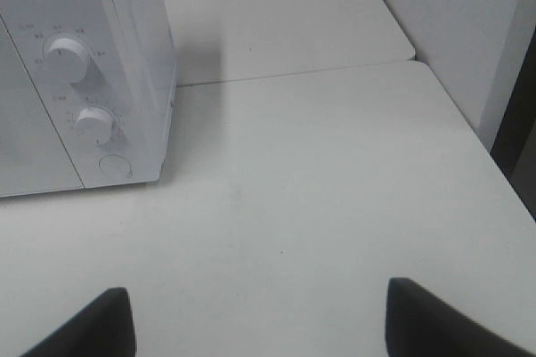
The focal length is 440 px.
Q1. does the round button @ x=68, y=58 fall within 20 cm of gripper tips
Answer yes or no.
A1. no

